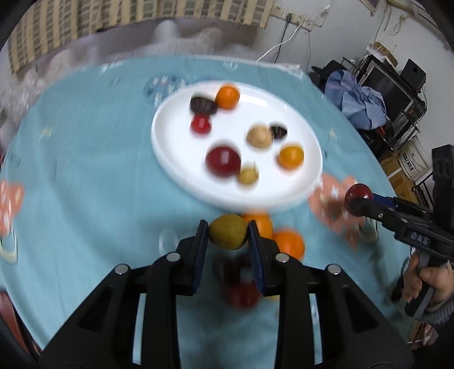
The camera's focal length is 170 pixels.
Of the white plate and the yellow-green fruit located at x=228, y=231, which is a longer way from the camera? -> the white plate
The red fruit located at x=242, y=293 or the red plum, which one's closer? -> the red fruit
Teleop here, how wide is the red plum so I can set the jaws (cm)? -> 3.9 centimetres
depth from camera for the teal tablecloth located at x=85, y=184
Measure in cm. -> 17.1 centimetres
